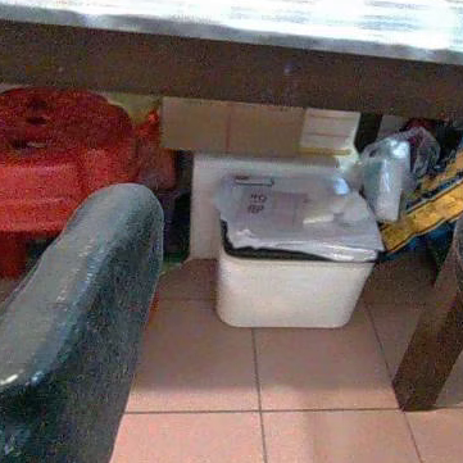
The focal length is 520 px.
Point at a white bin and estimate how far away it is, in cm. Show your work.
Pixel: (262, 291)
Endpoints: (217, 283), (357, 302)
Apparent span = √((357 − 217)² + (302 − 283)²) = 141 px
True span ≈ 29.7 cm
Distance = focal length × true span / apparent span = 520 × 29.7 / 141 = 109.5 cm
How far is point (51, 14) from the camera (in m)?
0.487
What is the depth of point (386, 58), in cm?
58.6
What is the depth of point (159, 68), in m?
0.562
